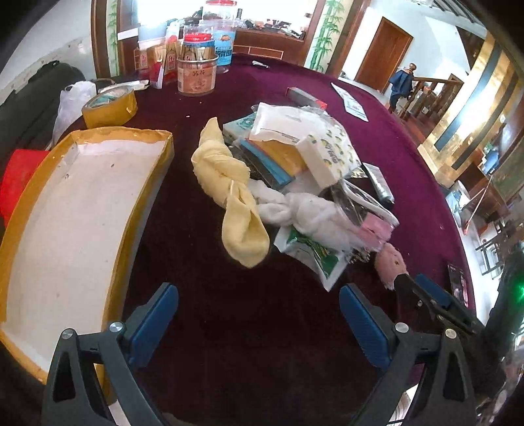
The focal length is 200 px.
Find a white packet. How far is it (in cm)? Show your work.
Location: (328, 262)
Edges: (281, 227), (340, 276)
Size in pixels = sqrt((340 - 281)**2 + (276 - 227)**2) = 77 px
Real size ~ 7.5 cm
Depth = focal length * real size / size in pixels = 200 * 7.5 / 77 = 19.5 cm
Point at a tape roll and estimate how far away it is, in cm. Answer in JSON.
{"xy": [113, 107], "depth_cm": 22.5}
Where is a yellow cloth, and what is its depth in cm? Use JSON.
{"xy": [222, 176], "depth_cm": 19.1}
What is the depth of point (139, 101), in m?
0.301
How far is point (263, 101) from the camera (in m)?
0.356
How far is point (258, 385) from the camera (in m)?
0.129
